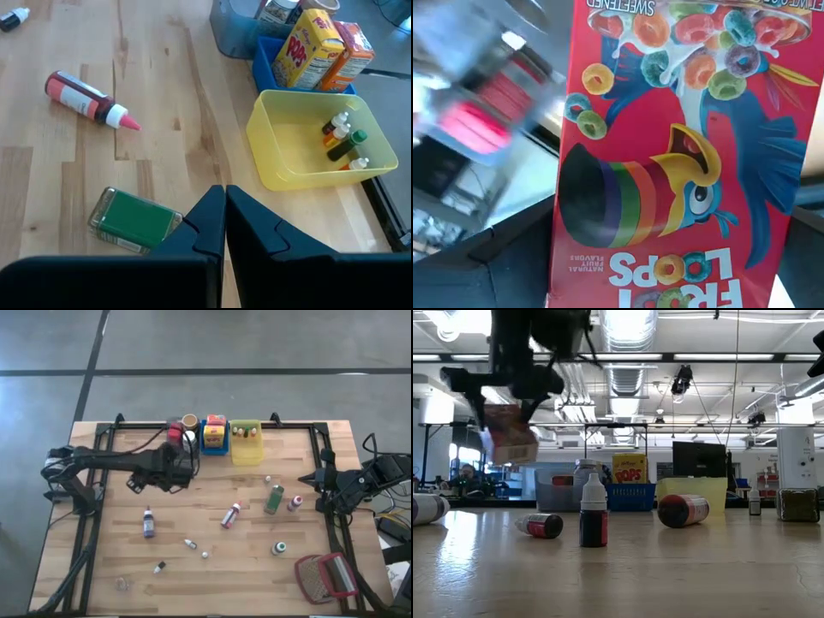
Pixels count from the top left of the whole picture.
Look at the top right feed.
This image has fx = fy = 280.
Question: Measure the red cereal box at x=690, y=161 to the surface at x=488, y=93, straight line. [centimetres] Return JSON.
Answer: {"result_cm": 20.2}

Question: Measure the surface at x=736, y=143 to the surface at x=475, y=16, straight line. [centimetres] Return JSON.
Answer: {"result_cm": 21.8}

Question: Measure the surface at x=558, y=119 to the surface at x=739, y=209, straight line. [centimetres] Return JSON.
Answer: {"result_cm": 28.8}

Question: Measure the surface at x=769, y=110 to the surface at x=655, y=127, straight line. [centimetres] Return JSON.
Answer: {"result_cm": 3.2}

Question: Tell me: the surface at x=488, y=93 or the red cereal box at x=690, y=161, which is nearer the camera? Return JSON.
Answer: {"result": "red cereal box at x=690, y=161"}

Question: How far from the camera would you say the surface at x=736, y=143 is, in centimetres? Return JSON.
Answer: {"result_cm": 7.6}

